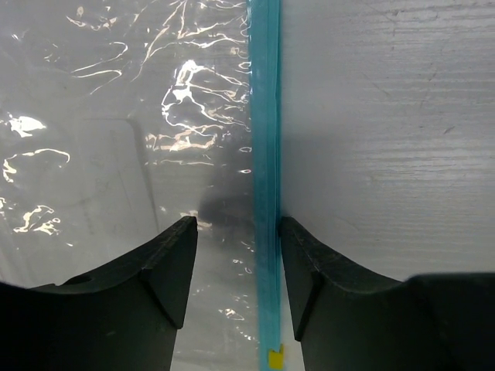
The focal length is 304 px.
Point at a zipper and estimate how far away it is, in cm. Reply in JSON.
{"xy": [265, 154], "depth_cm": 13.5}
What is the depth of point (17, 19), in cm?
13.1
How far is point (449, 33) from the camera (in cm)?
10.5
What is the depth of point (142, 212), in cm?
16.1
